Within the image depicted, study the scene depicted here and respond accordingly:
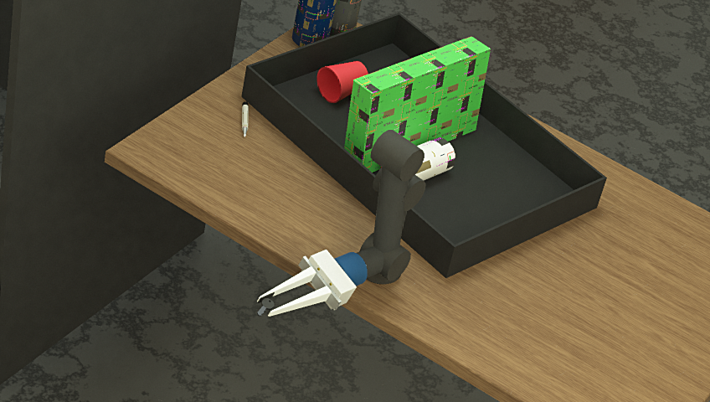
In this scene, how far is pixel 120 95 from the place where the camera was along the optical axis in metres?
3.901

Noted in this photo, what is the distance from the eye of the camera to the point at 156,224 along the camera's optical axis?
432.9 centimetres

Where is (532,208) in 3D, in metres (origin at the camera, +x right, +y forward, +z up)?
(0.334, 3.580, -0.015)

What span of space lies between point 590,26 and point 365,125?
2216 millimetres

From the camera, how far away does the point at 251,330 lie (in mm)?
4338

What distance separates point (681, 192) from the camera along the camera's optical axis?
16.487 feet

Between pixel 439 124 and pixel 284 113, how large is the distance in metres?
0.300

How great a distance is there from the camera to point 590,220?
3589mm

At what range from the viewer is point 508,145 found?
12.212ft

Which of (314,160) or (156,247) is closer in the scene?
(314,160)

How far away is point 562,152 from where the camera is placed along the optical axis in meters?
3.639

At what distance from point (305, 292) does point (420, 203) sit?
0.986 metres

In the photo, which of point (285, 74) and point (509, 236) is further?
point (285, 74)

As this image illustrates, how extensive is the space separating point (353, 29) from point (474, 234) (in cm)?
55.9

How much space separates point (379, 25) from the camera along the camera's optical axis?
3856 mm

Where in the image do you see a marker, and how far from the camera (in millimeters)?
[244, 117], 3629 millimeters

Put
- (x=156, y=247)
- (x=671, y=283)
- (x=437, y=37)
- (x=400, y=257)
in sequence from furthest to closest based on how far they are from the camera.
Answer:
(x=437, y=37)
(x=156, y=247)
(x=671, y=283)
(x=400, y=257)

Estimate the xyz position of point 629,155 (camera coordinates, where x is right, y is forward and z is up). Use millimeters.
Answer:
(739, 5112, 123)
